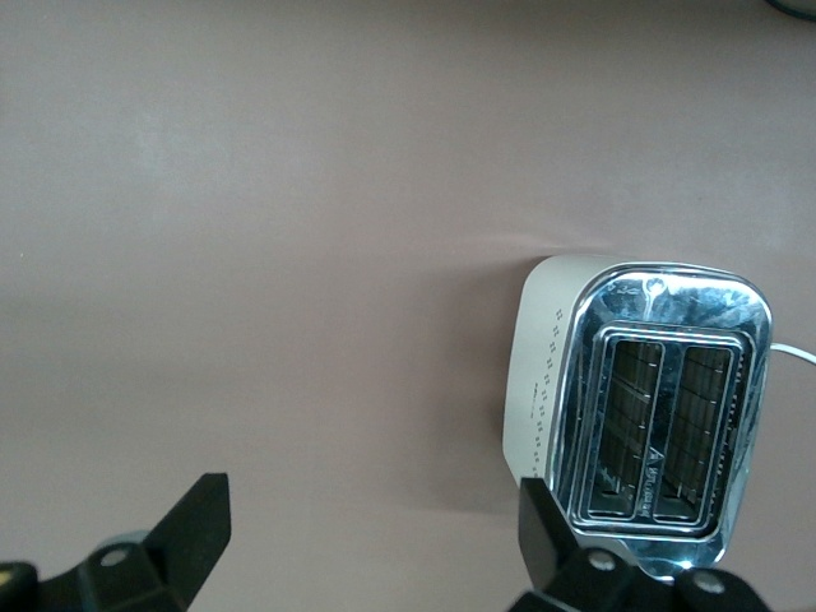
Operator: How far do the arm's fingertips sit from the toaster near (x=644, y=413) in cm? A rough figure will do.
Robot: 27
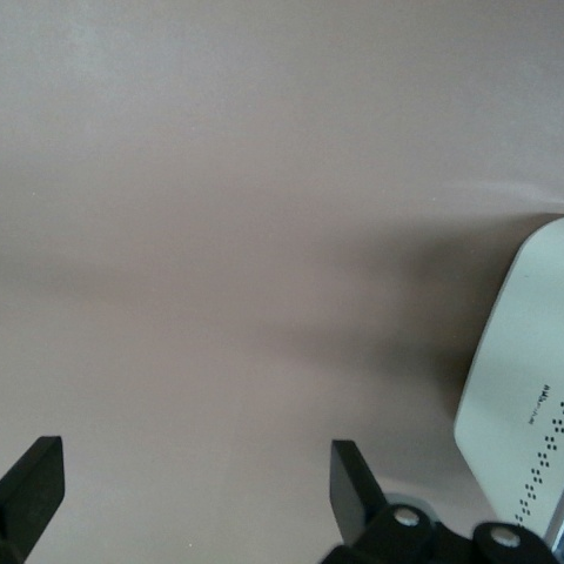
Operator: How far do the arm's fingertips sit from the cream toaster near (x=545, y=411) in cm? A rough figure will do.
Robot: 26
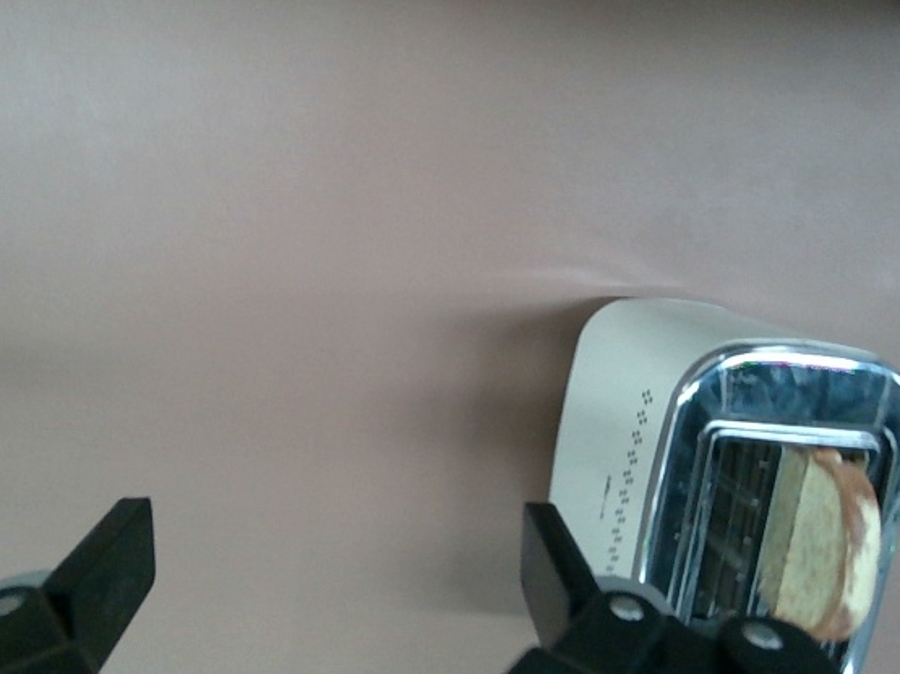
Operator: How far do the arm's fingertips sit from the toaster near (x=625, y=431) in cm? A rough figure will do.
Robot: 29
